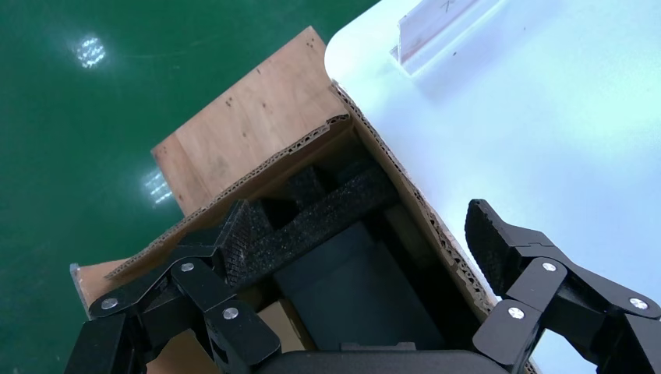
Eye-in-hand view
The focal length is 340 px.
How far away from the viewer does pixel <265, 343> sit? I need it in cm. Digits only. 7.8
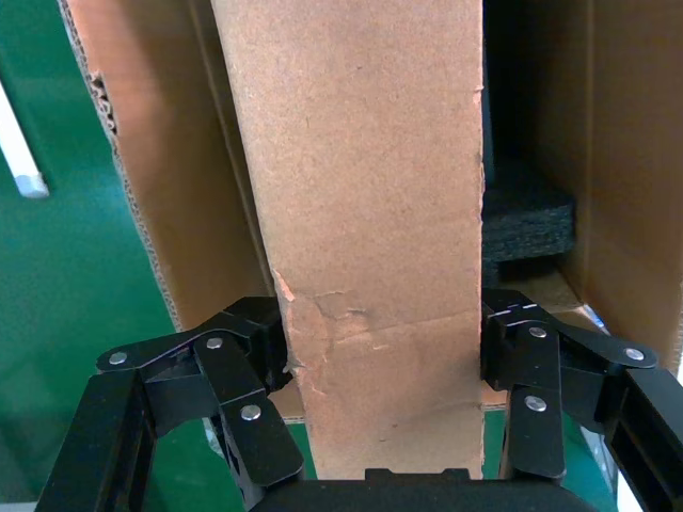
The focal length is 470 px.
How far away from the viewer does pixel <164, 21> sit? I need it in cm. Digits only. 31.4
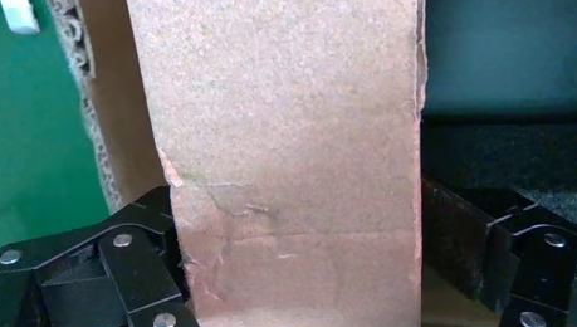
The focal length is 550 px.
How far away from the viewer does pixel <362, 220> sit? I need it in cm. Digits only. 12.4
